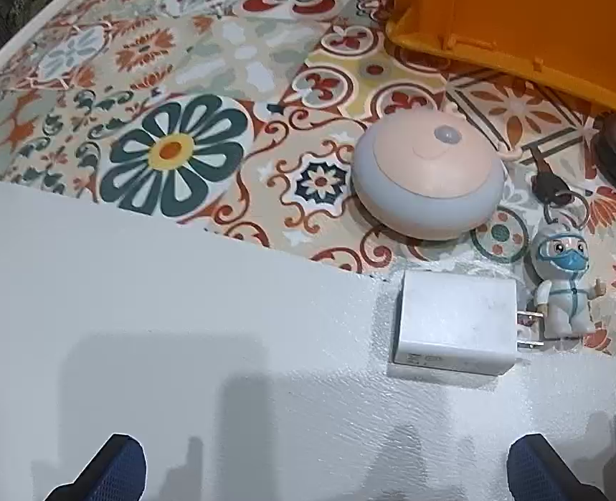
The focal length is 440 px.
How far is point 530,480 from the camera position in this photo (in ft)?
0.286

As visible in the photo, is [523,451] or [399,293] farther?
[399,293]

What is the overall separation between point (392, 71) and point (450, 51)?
40mm

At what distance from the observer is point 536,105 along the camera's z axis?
244mm

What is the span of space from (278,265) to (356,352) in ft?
0.175

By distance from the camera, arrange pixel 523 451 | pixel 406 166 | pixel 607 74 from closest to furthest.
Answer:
pixel 523 451
pixel 406 166
pixel 607 74

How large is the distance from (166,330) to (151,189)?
0.276ft

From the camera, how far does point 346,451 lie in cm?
15.9

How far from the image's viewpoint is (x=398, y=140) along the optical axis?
0.626 ft

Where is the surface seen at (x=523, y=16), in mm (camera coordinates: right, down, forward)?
(125, -146, 216)

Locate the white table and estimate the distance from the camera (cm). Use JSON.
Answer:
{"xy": [59, 286], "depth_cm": 21.1}

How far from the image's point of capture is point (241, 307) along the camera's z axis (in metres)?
0.193

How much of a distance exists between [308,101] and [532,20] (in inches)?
5.80

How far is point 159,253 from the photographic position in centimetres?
21.2

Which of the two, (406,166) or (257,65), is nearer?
(406,166)

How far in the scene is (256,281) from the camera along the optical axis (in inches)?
7.83

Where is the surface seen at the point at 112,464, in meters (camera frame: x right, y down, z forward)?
(-0.047, 0.048, 0.087)

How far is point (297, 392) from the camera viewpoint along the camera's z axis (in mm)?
172
